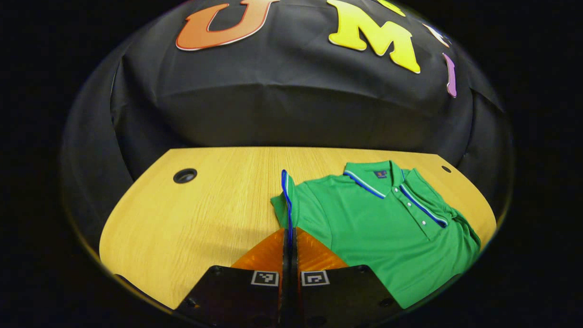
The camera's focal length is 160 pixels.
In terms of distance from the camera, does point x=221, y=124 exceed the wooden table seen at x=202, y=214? Yes.
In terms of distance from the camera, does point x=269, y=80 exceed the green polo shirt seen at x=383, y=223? Yes.
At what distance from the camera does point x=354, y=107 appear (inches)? Approximately 13.6 inches.
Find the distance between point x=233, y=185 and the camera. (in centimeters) Approximately 24.4 centimeters.
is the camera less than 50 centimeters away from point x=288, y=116 Yes.
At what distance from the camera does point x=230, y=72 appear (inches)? Approximately 10.7 inches.
